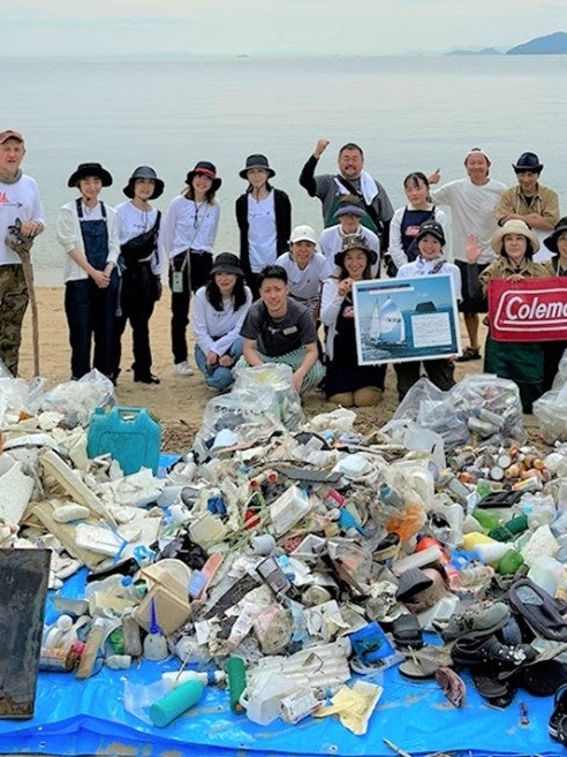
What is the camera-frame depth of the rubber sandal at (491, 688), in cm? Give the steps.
Edge pixels: (471, 678), (514, 696)
True size parallel to the image plane ≈ 19.1 cm
Size in the image = sqrt((514 - 471)^2 + (696 - 678)^2) = 47 px
Focal length ≈ 1090 px
Distance = focal length * true size / size in the image = 1090 * 19.1 / 47 = 443.0 cm
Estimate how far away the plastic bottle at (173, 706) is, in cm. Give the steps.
Edge pixels: (150, 721), (204, 682)
True size parallel to the image plane ≈ 26.9 cm
Size in the image = sqrt((204 - 150)^2 + (721 - 682)^2) = 67 px
Distance = focal length * true size / size in the image = 1090 * 26.9 / 67 = 437.6 cm
